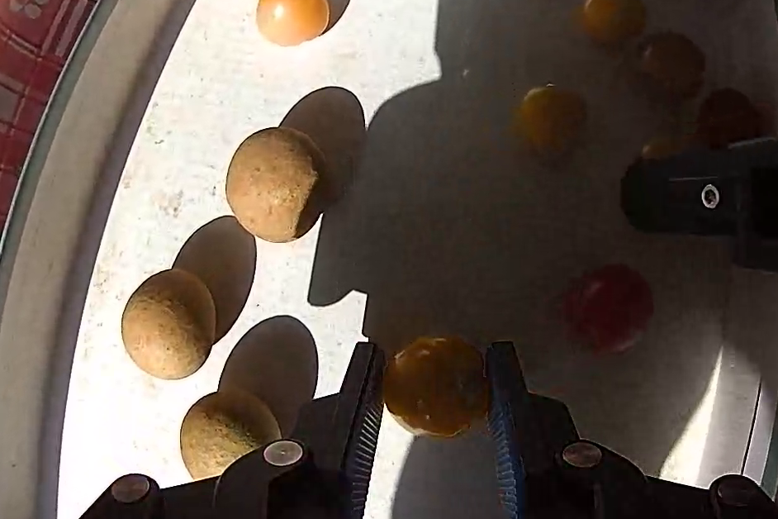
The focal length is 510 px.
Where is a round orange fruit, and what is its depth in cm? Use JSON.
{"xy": [436, 386], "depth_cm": 10.5}
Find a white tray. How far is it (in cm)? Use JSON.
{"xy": [19, 241], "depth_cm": 9.9}
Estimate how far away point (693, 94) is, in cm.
14.3
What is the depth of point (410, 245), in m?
0.136
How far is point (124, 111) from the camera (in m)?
0.138
